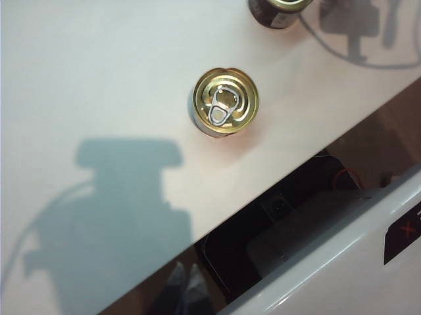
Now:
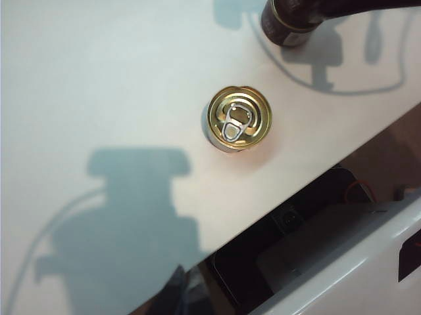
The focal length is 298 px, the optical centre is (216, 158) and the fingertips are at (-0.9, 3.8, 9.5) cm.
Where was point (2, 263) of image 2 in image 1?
out of view
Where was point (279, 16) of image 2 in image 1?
out of view
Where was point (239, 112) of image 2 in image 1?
[226, 95]
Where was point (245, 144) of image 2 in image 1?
[232, 128]
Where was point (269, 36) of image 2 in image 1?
[256, 17]
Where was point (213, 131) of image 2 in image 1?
[199, 115]
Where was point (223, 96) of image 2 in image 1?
[210, 79]
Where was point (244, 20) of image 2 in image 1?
out of view
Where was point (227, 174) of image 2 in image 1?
[215, 159]
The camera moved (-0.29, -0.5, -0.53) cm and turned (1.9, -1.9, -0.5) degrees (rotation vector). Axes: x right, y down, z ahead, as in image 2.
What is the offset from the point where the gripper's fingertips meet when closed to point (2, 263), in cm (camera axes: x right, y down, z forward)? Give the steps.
Same point in image 1: out of view, so can't triangulate
Depth ~ 25.5 cm
Right of the camera = (x - centre x) * depth / focal length = (2 - 216) * 25.5 / 298 = -18.3 cm
Down from the camera = (y - centre y) * depth / focal length = (263 - 158) * 25.5 / 298 = 9.0 cm
From the fingertips = (right, down, depth) - fingertips = (-18.3, 9.0, 25.5) - (-0.9, 3.8, 9.5) = (-17.4, 5.2, 16.0) cm
Would the fingertips close on that exact spot? no
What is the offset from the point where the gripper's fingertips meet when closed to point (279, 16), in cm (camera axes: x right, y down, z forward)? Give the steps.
Same point in image 1: out of view, so can't triangulate
Depth ~ 25.3 cm
Right of the camera = (x - centre x) * depth / focal length = (279 - 216) * 25.3 / 298 = 5.3 cm
Down from the camera = (y - centre y) * depth / focal length = (16 - 158) * 25.3 / 298 = -12.1 cm
From the fingertips = (right, down, depth) - fingertips = (5.3, -12.1, 25.3) - (-0.9, 3.8, 9.5) = (6.2, -15.9, 15.8) cm
Would the fingertips close on that exact spot? no
